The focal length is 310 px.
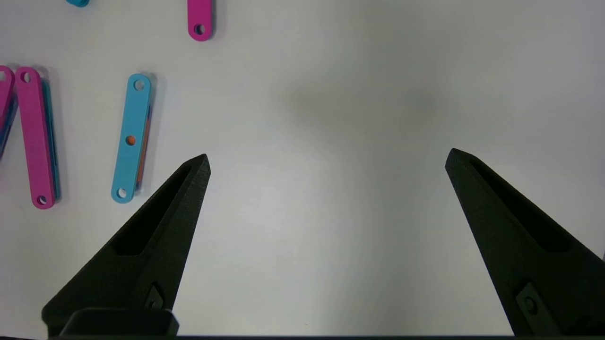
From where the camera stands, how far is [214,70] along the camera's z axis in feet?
0.914

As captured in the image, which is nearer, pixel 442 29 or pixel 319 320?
pixel 442 29

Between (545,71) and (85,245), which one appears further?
(85,245)

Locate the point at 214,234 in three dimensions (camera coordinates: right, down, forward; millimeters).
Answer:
(-89, 59, 303)

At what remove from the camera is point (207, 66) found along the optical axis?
0.278 meters

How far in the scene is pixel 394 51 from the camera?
0.900ft

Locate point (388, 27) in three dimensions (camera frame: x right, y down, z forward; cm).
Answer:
(7.4, -13.0, 27.2)

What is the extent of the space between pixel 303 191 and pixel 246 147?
0.069 m

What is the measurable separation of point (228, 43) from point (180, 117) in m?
0.081

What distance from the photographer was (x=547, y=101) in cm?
27.9

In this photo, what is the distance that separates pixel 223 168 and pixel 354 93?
5.51 inches

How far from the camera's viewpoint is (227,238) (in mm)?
303

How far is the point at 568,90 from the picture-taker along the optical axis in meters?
0.277

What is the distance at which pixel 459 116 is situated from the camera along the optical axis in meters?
0.282

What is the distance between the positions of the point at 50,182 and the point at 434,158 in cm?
36.0

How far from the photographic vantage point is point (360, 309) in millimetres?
311

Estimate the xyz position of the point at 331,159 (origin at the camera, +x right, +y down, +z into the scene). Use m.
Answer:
(0.025, -0.013, 0.289)

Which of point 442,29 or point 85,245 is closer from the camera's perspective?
point 442,29

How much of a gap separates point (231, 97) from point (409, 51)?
16.6 cm

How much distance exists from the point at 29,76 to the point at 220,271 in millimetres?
250

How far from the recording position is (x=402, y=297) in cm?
30.9
